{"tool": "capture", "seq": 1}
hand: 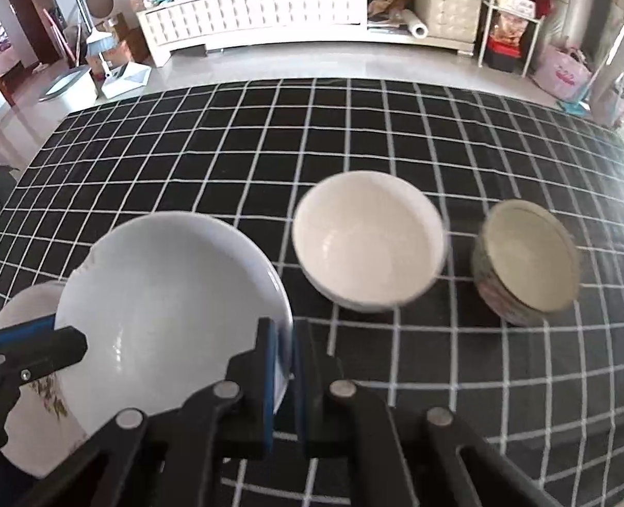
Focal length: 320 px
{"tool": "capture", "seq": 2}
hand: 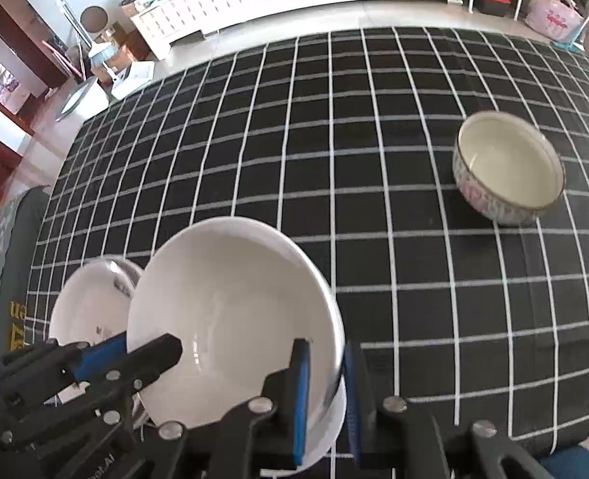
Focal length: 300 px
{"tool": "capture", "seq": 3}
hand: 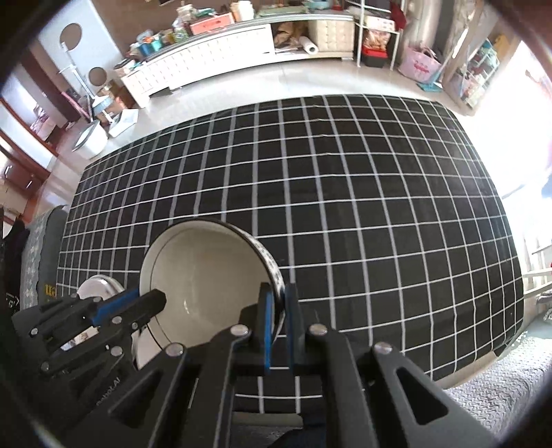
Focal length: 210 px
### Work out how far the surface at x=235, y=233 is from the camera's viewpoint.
5.2 inches

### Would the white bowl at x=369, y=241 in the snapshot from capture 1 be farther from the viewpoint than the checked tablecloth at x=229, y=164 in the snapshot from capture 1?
Nope

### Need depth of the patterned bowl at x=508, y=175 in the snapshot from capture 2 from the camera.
8.4 inches

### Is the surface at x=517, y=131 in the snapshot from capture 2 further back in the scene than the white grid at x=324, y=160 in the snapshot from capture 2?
Nope

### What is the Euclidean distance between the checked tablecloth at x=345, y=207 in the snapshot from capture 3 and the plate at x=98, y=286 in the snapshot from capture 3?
17.8 inches

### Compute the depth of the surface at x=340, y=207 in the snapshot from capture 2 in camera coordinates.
10.7 inches

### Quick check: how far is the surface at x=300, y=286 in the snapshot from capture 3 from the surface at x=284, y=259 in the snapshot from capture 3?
1.8 inches

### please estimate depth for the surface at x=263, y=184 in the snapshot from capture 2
11.9 inches

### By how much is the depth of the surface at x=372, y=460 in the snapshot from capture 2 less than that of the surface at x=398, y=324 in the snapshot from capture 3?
7.2 inches

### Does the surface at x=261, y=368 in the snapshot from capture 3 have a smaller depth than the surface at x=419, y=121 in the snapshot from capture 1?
Yep

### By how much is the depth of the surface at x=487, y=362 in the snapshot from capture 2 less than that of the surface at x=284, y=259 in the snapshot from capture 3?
4.2 inches

